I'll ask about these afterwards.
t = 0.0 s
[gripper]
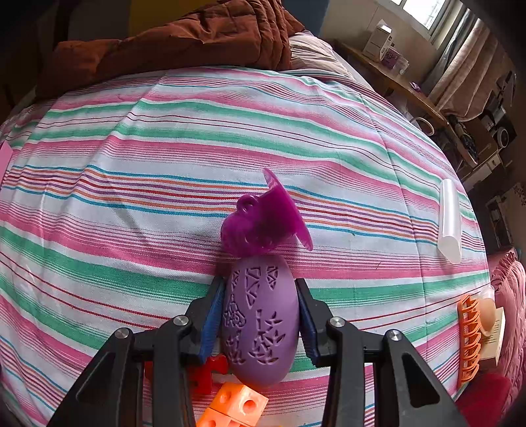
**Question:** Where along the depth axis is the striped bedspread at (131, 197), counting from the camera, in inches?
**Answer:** 5.1

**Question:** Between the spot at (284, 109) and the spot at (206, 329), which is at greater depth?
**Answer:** spot at (284, 109)

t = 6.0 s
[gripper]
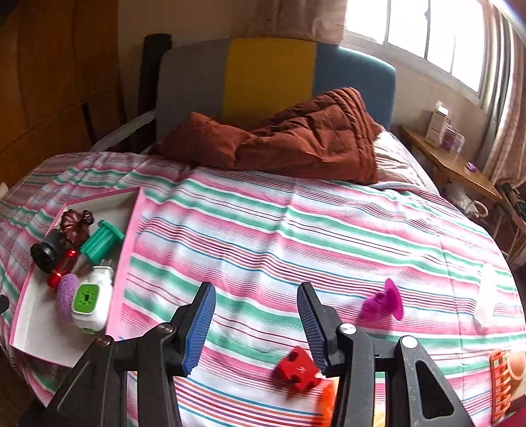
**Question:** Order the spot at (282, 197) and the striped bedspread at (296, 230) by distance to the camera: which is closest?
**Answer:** striped bedspread at (296, 230)

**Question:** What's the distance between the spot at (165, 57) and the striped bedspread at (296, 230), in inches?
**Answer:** 43.9

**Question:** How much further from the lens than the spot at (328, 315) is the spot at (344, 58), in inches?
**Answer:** 24.4

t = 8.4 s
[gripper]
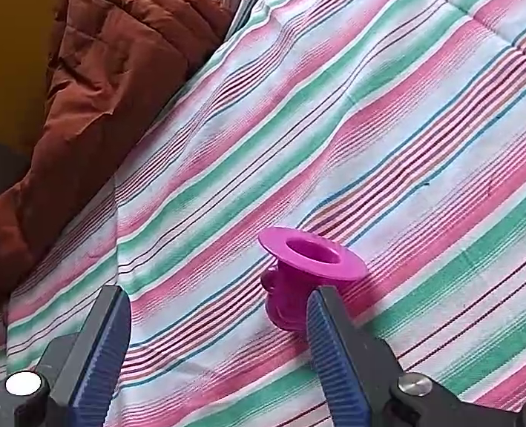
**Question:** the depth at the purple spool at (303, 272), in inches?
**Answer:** 8.3

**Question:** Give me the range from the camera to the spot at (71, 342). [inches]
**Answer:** 3.5

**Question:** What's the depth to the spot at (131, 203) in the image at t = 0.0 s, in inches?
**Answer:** 5.0

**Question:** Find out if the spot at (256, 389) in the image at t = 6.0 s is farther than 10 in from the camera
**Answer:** Nope.

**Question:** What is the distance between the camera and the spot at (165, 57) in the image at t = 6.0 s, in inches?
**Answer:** 32.2

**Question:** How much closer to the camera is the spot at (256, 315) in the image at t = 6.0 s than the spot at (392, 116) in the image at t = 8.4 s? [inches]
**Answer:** 1.8

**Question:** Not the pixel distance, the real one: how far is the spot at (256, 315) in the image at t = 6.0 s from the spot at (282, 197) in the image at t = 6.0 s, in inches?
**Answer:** 8.6

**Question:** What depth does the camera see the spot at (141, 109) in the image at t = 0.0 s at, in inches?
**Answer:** 6.6

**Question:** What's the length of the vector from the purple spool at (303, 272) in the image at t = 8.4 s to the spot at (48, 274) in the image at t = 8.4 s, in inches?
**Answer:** 13.6

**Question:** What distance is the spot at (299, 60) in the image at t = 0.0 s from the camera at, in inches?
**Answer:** 11.6

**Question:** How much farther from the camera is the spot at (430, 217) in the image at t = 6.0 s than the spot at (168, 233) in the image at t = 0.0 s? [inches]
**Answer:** 10.2

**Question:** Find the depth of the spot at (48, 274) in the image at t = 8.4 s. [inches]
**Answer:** 17.6

